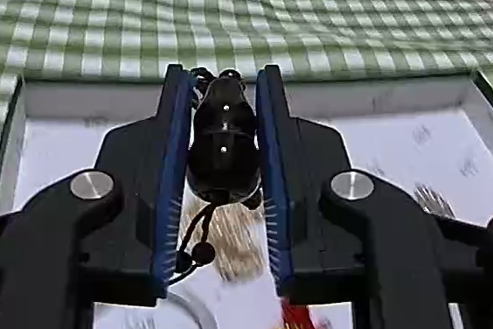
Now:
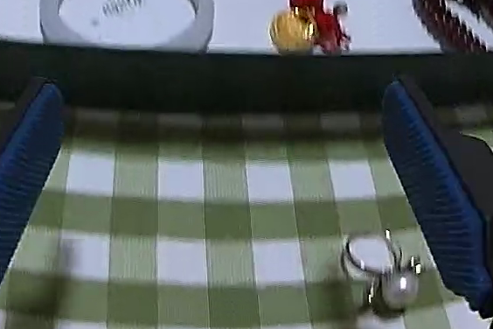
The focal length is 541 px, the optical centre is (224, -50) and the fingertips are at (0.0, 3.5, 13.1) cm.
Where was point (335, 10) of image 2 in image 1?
[321, 326]
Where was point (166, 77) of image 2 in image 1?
out of view
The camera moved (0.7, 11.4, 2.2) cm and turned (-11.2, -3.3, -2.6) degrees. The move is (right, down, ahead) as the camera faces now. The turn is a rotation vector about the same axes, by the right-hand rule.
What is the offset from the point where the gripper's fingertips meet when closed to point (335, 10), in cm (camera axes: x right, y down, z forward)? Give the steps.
In image 1: (321, 326)
Lens distortion: too large to triangulate
Estimated depth ~ 21.6 cm
Right of the camera = (x - centre x) * depth / focal length = (335 - 224) * 21.6 / 541 = 4.4 cm
Down from the camera = (y - centre y) * depth / focal length = (10 - (-50)) * 21.6 / 541 = 2.4 cm
Offset = (right, down, depth) - fingertips = (4.4, 2.4, 21.6) - (0.0, 3.5, 13.1) = (4.4, -1.1, 8.5) cm
Between the fingers? no
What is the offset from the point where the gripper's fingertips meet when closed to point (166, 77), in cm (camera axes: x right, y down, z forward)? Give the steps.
In image 1: out of view, so can't triangulate
Estimated depth ~ 16.6 cm
Right of the camera = (x - centre x) * depth / focal length = (166 - 224) * 16.6 / 541 = -1.8 cm
Down from the camera = (y - centre y) * depth / focal length = (77 - (-50)) * 16.6 / 541 = 3.9 cm
Offset = (right, down, depth) - fingertips = (-1.8, 3.9, 16.6) - (0.0, 3.5, 13.1) = (-1.8, 0.4, 3.5) cm
Between the fingers? no
